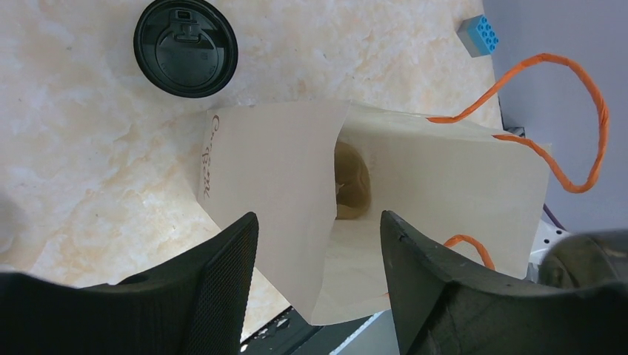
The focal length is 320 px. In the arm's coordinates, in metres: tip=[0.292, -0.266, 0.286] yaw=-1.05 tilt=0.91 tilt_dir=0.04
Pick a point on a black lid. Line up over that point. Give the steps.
Black lid: pixel (184, 40)
Spot straight below the gripper: (215, 180)
Gap right in the image ≈ -0.024 m
Gap up in the image ≈ 0.137 m
Image right, in the arm's axes = (cos(yaw), sin(yaw)) = (cos(-1.05), sin(-1.05)) = (0.498, -0.867)
Image up, in the arm's axes = (-sin(yaw), cos(yaw)) = (0.867, 0.498)
Move = gap right · image right + gap up · image up = -0.024 · (0.498, -0.867) + 0.137 · (0.867, 0.498) = (0.107, 0.089) m
Goal = tip + move = (0.292, -0.266) + (0.107, 0.089) = (0.399, -0.177) m
Length of the move = √(0.107² + 0.089²) = 0.139 m
Lined up to begin with (within 0.02 m)? 0.139 ≥ 0.02, so no
